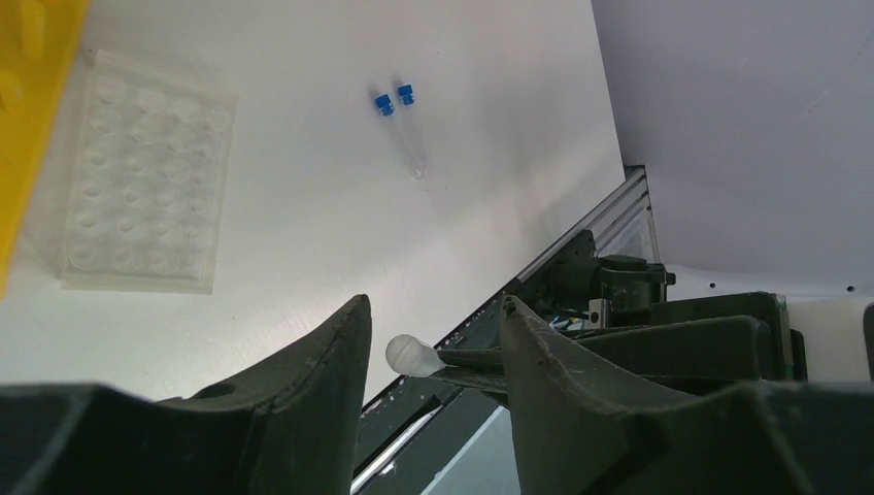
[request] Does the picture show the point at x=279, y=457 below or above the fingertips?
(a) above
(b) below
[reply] (b)
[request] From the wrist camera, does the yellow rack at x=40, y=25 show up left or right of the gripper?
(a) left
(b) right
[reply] (a)
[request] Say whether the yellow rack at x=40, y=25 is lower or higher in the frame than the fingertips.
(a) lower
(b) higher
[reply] (b)
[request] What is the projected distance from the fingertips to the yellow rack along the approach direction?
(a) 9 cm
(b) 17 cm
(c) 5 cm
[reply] (b)
